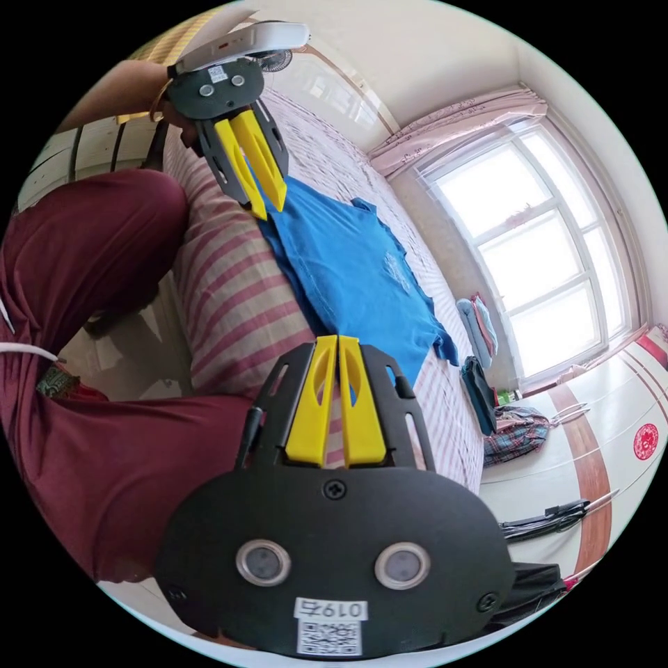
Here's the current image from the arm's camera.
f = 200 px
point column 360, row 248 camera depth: 0.53m
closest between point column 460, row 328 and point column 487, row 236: point column 460, row 328
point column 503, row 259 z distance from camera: 2.05m
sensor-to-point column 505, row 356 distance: 2.12m
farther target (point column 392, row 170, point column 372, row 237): point column 392, row 170
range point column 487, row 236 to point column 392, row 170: 1.65m
